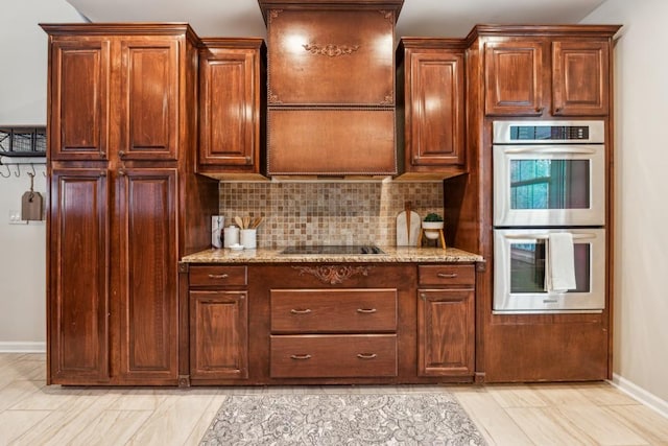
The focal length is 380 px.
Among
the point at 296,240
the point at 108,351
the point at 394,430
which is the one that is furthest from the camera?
the point at 296,240

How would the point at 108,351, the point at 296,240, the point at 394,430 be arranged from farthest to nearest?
the point at 296,240 > the point at 108,351 > the point at 394,430

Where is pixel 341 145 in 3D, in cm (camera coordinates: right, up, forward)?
(5, 54, 263)

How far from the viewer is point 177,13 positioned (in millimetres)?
2730

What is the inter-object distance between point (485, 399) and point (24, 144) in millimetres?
3899

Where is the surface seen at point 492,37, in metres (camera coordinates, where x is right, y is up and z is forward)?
(1.05, 1.23, 2.48)

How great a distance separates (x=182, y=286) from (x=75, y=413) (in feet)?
3.00

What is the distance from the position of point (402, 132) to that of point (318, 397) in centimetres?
209

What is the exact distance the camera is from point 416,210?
3.19 m

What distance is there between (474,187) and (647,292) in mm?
1212

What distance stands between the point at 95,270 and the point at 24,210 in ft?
3.91

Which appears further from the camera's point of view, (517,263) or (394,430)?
(517,263)

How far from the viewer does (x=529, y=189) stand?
2.48 m

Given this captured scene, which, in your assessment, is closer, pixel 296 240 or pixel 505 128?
pixel 505 128

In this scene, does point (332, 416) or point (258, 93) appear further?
point (258, 93)

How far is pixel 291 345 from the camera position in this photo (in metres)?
2.44

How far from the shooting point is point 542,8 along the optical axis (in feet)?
8.92

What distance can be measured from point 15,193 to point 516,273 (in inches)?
154

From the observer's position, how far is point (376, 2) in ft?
8.33

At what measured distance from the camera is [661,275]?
7.30 ft

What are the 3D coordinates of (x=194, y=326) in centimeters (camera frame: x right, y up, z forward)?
(-90, -67, 243)

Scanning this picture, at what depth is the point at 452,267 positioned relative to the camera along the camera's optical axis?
8.09ft

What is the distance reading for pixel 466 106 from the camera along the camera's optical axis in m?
2.63
